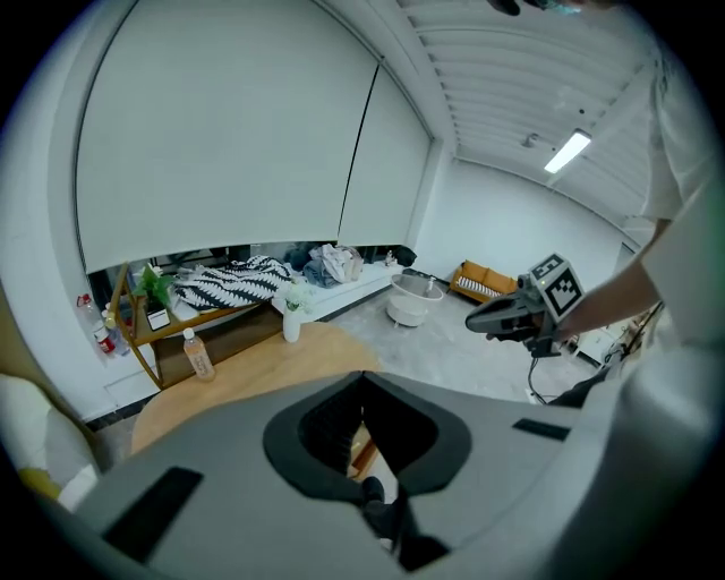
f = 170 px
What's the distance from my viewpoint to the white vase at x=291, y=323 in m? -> Looks like 0.69 meters.
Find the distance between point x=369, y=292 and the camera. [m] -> It's about 2.17 meters away.
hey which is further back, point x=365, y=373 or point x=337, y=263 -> Point x=337, y=263 is deeper.
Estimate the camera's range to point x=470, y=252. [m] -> About 3.06 meters from the camera.
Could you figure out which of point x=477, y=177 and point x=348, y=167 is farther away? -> Point x=477, y=177 is farther.
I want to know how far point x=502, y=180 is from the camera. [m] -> Roughly 2.38 meters from the viewpoint.
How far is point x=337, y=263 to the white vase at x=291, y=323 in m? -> Looks like 0.87 meters.
